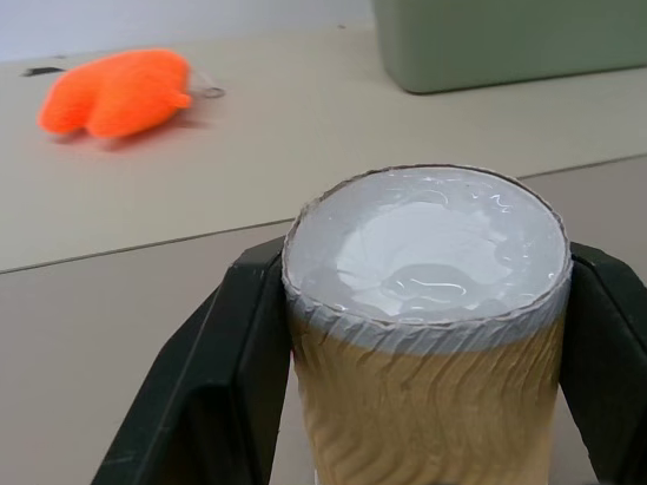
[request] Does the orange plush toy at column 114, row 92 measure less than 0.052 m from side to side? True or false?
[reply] False
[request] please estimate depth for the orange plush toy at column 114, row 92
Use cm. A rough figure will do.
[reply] 31 cm
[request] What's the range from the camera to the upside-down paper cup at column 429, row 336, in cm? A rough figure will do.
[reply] 7 cm
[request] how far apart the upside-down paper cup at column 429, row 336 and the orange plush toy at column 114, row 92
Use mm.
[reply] 328 mm
